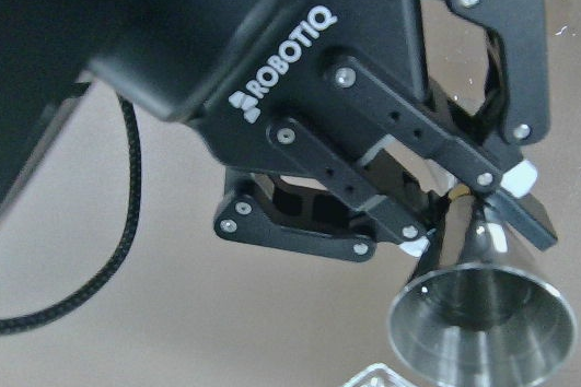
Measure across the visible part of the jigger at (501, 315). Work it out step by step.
Physical size ≈ 4.5 cm
Opposite edges: (417, 267), (567, 354)
Apparent size = √((567 - 417)² + (354 - 267)²) = 173 px
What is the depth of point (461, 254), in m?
0.135
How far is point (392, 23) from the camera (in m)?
0.133
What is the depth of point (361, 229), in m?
0.184
